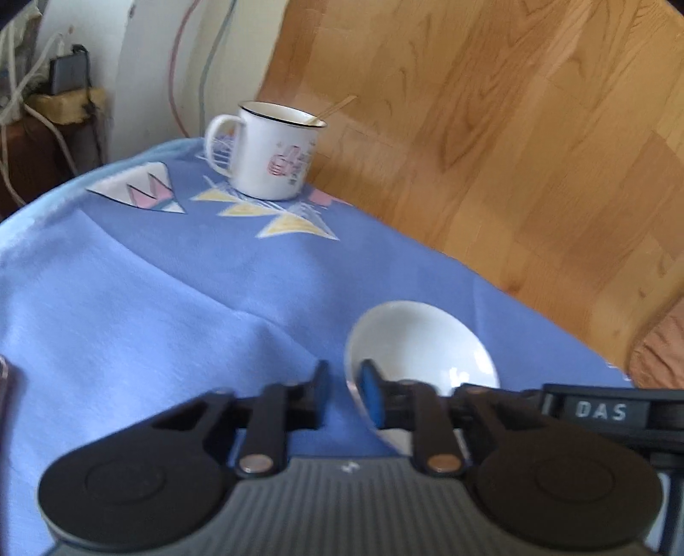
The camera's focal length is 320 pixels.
Depth estimate for the wood-grain floor seen at (513, 150), please.
(A) 0.19m (B) 0.33m (C) 0.57m

(B)

Depth estimate for the blue patterned tablecloth seen at (149, 291), please.
(A) 0.11m (B) 0.17m

(B)

Depth estimate for pixel (255, 255), please.
(A) 0.23m (B) 0.42m

(A)

Depth estimate for pixel (555, 229), please.
(A) 0.36m (B) 0.17m

(A)

Depth estimate for pixel (502, 179), please.
(A) 0.17m (B) 0.35m (C) 0.25m

(B)

Depth estimate for pixel (164, 275), please.
(A) 0.30m (B) 0.18m

(B)

which is deeper pixel (259, 270) or pixel (131, 326)
(A) pixel (131, 326) (B) pixel (259, 270)

(B)

